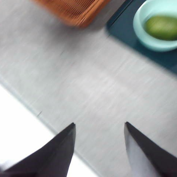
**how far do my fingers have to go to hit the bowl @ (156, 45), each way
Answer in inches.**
4.4 to the right / 1.3 up / 9.0 forward

